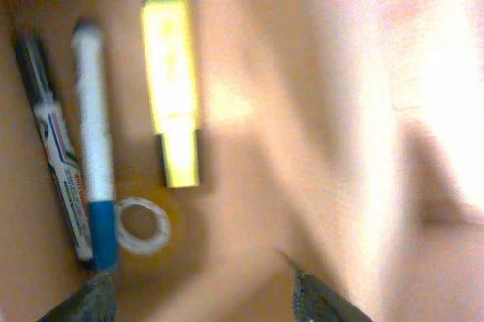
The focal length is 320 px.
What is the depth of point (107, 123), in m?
0.208
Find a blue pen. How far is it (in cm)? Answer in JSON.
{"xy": [86, 34], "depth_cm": 19.6}
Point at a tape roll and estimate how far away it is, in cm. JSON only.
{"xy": [148, 253], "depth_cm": 22.2}
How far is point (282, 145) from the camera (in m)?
0.231
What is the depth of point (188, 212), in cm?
22.6
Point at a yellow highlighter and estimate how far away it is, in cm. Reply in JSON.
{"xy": [168, 47], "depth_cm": 19.8}
